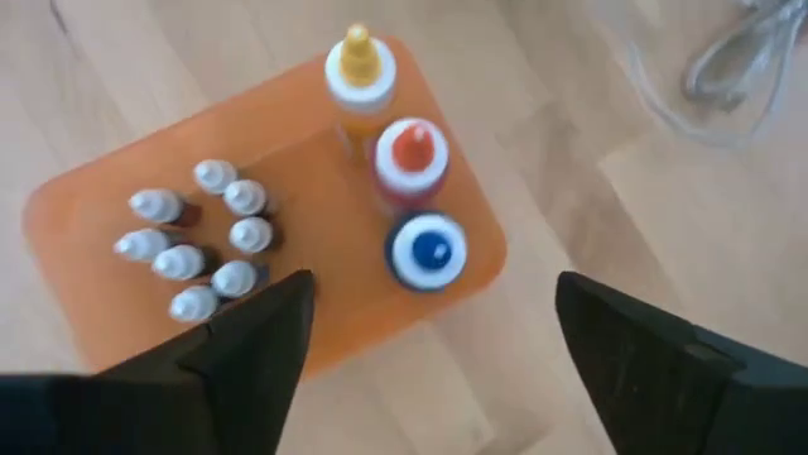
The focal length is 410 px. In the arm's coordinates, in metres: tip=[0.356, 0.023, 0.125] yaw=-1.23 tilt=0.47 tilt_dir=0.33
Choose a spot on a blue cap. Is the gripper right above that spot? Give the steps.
Blue cap: pixel (431, 250)
Spot straight below the gripper: (431, 291)
Offset right in the picture ≈ 0.000 m
Offset up in the picture ≈ 0.015 m
Picture right, in the arm's axes = (cos(yaw), sin(yaw)) = (cos(-1.23), sin(-1.23)) = (0.334, -0.942)
Picture up, in the arm's axes = (-sin(yaw), cos(yaw)) = (0.942, 0.334)
Move = offset right * picture right + offset up * picture up = 0.000 * (0.334, -0.942) + 0.015 * (0.942, 0.334) = (0.014, 0.005) m
New position = tip + move = (0.356, 0.023) + (0.014, 0.005) = (0.370, 0.028) m
Length of the move = sqrt(0.014^2 + 0.005^2) = 0.015 m
Lined up (within 0.02 m)? 0.015 < 0.02, so yes
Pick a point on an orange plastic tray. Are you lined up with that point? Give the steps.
Orange plastic tray: pixel (114, 183)
Spot straight below the gripper: (431, 291)
Offset right in the picture ≈ -0.181 m
Offset up in the picture ≈ 0.058 m
Picture right, in the arm's axes = (cos(yaw), sin(yaw)) = (cos(-1.23), sin(-1.23)) = (0.334, -0.942)
Picture up, in the arm's axes = (-sin(yaw), cos(yaw)) = (0.942, 0.334)
Move = offset right * picture right + offset up * picture up = -0.181 * (0.334, -0.942) + 0.058 * (0.942, 0.334) = (-0.006, 0.190) m
New position = tip + move = (0.356, 0.023) + (-0.006, 0.190) = (0.350, 0.213) m
Length of the move = sqrt((-0.006)^2 + 0.190^2) = 0.190 m
Lined up (within 0.02 m)? 0.190 >= 0.02, so no
